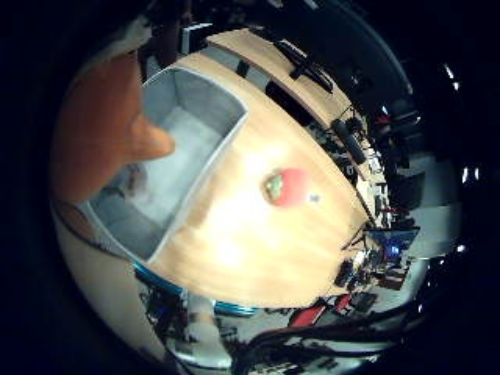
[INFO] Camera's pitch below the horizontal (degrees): 72 deg
